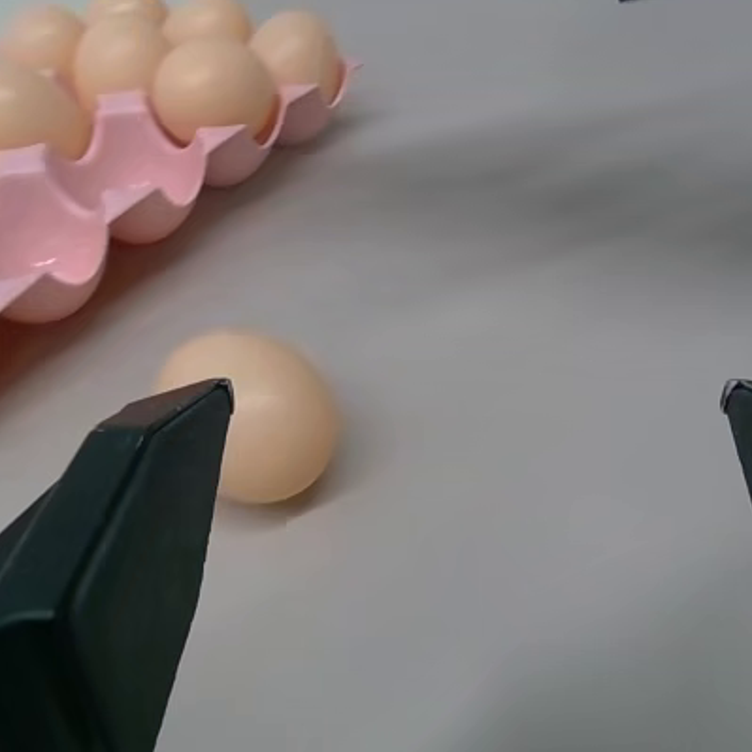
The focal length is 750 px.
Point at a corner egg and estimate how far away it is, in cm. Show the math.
Location: (212, 83)
Edges: (151, 91), (276, 91)
Size in pixels = 276 - 151 = 125 px
Physical size ~ 4.3 cm
Distance from the camera = focal length * physical size / size in pixels = 750 * 4.3 / 125 = 25.8 cm
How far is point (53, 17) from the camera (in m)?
0.30
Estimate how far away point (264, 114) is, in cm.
27.1
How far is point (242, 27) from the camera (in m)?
0.31
